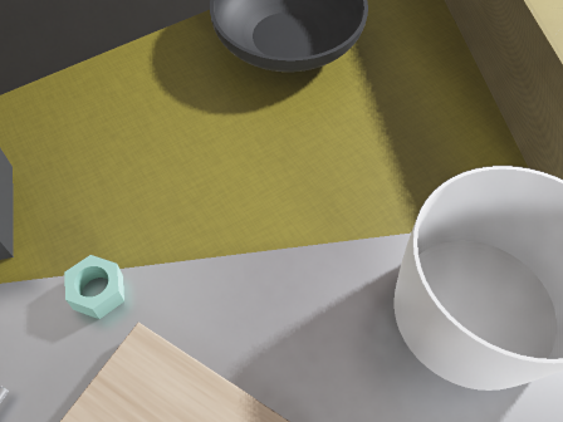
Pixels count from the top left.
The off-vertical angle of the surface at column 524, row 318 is 90 deg.
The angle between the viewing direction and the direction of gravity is 32 deg.
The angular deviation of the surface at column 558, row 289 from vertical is 7 deg.
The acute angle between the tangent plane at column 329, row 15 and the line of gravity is 63 deg.
